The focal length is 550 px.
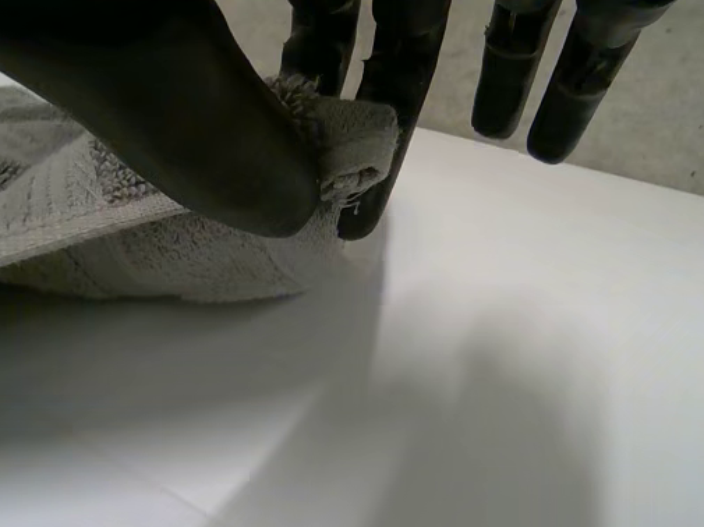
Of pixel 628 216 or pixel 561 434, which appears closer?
pixel 561 434

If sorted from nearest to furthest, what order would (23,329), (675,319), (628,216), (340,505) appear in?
1. (340,505)
2. (23,329)
3. (675,319)
4. (628,216)

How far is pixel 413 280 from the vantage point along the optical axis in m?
0.290

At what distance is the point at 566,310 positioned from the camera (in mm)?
285

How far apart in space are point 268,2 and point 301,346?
579 millimetres

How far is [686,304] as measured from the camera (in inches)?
12.31

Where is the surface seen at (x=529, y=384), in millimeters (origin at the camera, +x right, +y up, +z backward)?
(72, -49, -224)

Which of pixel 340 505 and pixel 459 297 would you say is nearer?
pixel 340 505

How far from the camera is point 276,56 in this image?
2.294ft

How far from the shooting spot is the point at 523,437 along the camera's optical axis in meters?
0.196

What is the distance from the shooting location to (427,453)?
183mm

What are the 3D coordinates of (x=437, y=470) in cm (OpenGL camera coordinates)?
(2.8, -6.7, -17.7)

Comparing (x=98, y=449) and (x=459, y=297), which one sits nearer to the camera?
(x=98, y=449)

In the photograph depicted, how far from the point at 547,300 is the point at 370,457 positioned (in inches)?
6.14

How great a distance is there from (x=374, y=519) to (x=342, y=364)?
2.84 inches

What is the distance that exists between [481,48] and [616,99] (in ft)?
0.480

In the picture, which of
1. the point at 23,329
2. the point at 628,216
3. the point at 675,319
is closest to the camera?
the point at 23,329

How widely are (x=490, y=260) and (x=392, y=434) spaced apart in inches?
6.67

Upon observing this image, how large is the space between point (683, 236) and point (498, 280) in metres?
0.214

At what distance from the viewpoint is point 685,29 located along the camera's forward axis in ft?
1.670

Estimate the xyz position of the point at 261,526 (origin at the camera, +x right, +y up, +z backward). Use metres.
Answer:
(-0.025, -0.073, -0.150)

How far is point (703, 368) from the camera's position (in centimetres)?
25.4

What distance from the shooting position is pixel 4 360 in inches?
7.78
